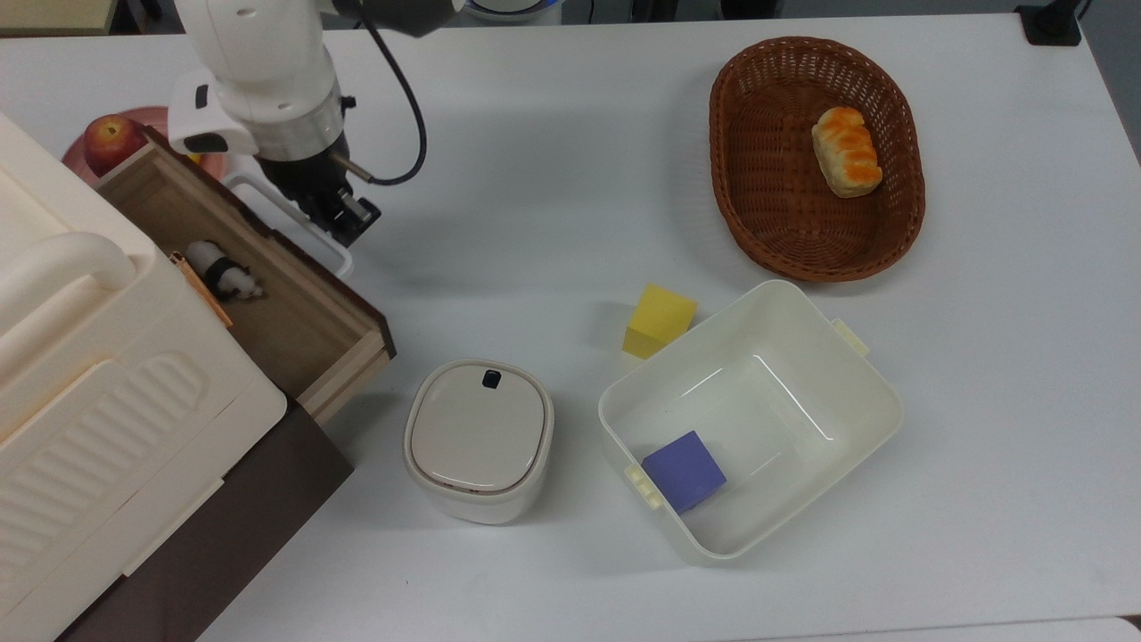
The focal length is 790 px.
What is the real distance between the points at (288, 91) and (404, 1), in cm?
10.2
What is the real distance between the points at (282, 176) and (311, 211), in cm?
12.2
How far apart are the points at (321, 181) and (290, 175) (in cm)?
2.6
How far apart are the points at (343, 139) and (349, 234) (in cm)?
10.1
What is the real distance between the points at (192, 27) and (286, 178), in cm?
16.3
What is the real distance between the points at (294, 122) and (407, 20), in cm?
11.0
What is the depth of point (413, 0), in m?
0.547
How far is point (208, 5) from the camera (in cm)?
47.8
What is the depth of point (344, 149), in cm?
66.3
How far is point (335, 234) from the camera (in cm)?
76.3
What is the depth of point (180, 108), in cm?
59.6
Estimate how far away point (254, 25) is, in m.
0.493
